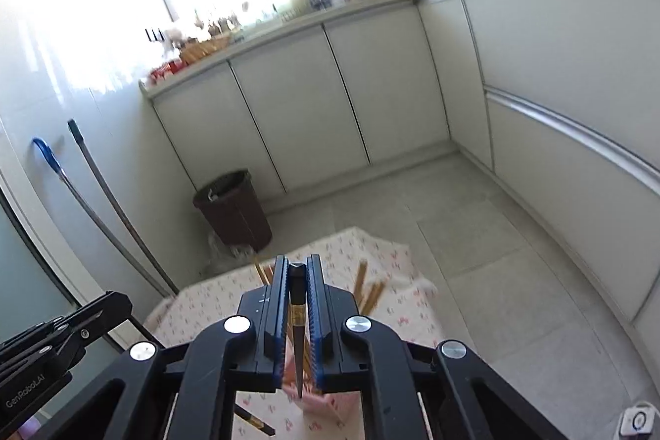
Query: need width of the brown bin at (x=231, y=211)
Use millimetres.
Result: 220 mm
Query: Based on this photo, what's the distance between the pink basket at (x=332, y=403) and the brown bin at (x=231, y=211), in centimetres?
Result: 89.2 cm
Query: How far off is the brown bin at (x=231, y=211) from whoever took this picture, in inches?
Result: 44.2 in
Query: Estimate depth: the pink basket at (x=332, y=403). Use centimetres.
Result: 29.7 cm
